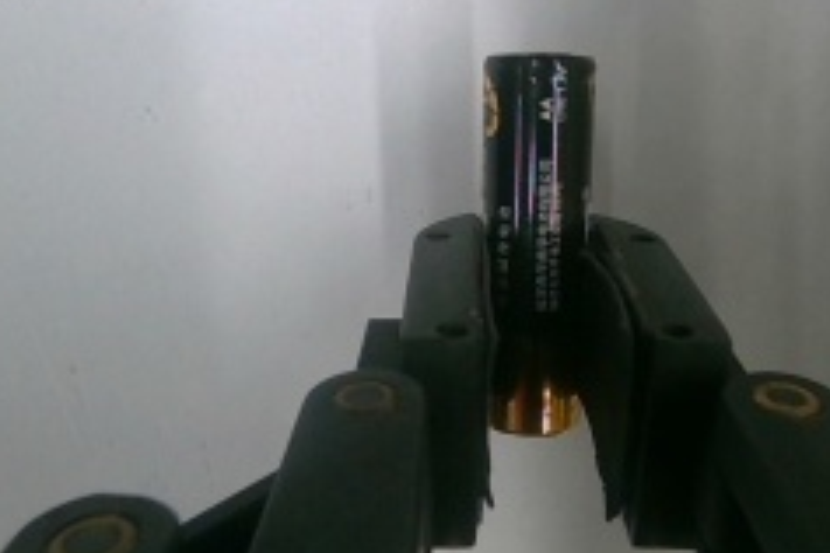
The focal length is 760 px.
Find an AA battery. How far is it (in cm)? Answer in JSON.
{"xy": [537, 85], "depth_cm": 8.1}
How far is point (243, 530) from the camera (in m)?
0.068
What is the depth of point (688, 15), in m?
0.125
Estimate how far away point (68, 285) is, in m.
0.125
